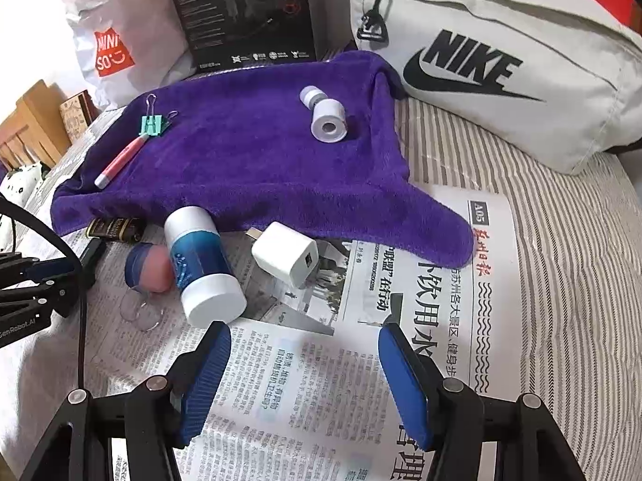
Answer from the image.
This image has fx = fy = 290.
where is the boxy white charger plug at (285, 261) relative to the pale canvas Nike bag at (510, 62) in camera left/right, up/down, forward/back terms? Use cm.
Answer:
18.7 cm to the left, 16.9 cm down and 0.3 cm back.
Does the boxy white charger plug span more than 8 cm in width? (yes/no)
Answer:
No.
